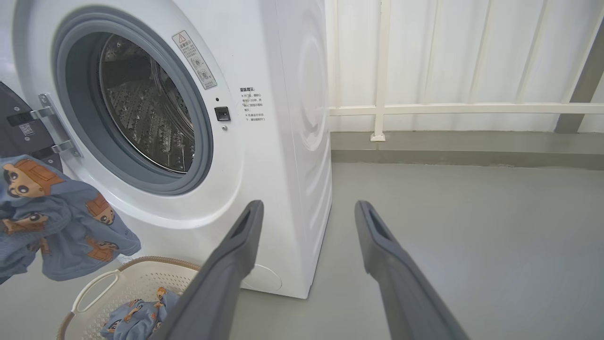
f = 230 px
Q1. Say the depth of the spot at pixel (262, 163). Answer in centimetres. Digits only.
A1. 36.5

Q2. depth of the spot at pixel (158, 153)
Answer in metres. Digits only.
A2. 0.576

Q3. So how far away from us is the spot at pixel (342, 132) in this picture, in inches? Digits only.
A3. 52.1

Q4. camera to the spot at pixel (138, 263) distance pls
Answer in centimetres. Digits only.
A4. 54.9

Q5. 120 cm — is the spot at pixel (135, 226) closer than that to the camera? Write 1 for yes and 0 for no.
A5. 1

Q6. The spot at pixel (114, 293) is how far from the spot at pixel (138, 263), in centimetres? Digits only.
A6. 7.4

